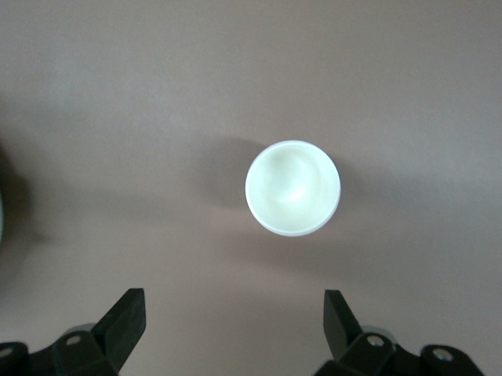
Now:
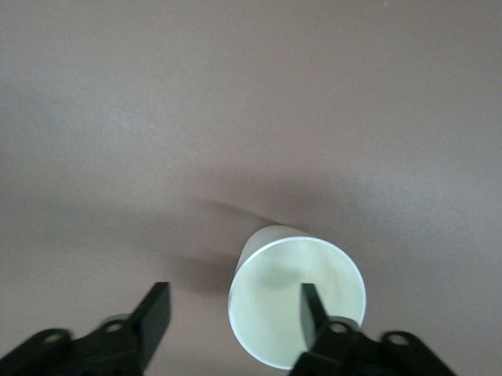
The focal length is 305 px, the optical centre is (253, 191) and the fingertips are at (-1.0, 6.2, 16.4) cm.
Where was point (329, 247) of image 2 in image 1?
[315, 150]
